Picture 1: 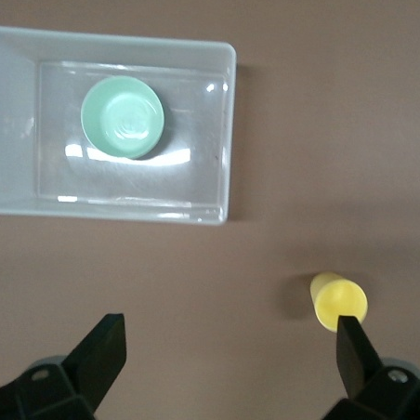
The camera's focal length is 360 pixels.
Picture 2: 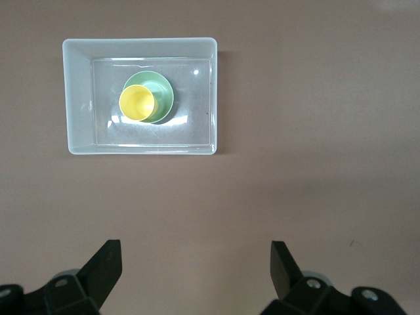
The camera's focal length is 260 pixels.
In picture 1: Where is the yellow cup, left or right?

right

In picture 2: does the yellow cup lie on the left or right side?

left

